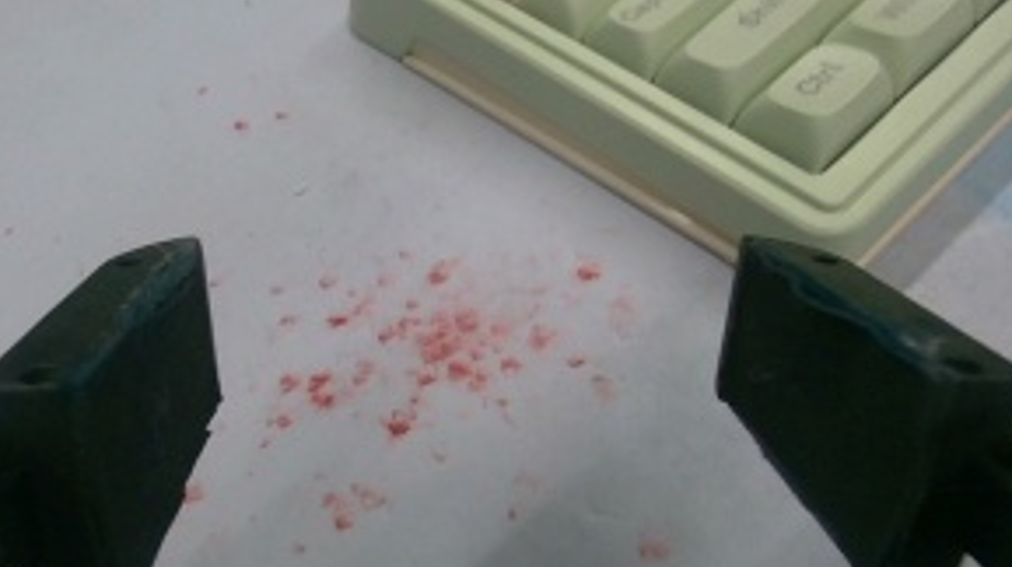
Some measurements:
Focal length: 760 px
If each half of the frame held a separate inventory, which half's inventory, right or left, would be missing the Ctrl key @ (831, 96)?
Left

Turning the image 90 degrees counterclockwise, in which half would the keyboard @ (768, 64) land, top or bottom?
Top

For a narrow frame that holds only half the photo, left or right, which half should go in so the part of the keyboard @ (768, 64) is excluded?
Left

